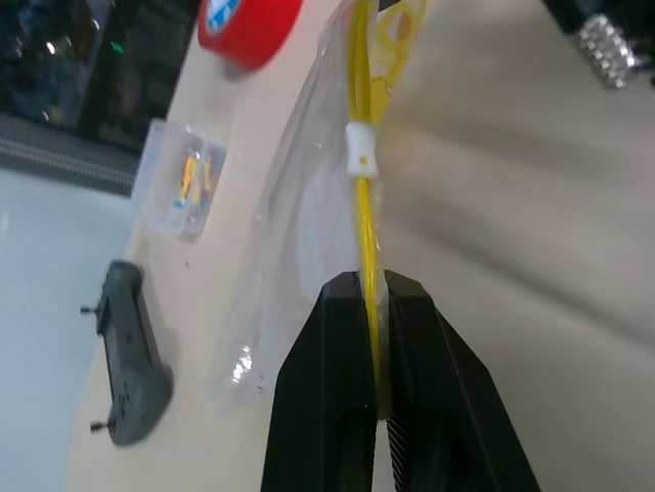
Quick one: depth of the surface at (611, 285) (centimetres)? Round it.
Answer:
14 cm
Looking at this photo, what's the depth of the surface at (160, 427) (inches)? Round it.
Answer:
15 in
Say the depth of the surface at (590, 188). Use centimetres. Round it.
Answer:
15 cm
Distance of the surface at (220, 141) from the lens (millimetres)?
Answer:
396 mm
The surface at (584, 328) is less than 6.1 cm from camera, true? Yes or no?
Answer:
No
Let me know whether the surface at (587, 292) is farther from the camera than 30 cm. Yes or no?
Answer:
No
